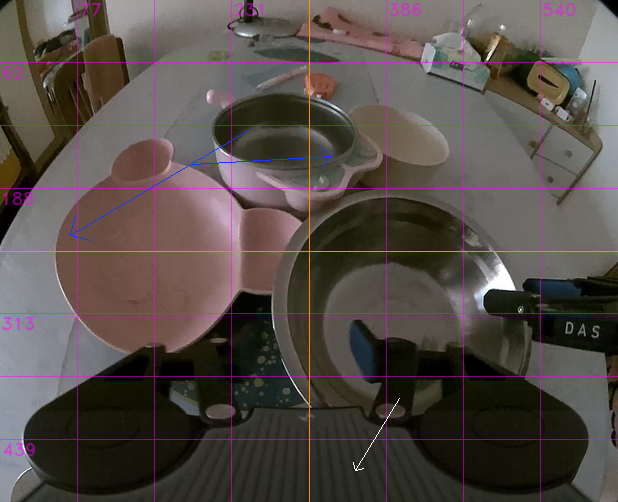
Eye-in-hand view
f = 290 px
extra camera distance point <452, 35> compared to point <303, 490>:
44 centimeters
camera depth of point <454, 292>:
22 centimeters
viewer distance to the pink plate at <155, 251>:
22 centimeters
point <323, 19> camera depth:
65 centimeters
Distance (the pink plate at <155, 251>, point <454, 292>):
26 centimeters
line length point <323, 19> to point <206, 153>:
71 centimeters
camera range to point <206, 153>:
30 centimeters
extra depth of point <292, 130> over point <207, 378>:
19 centimeters
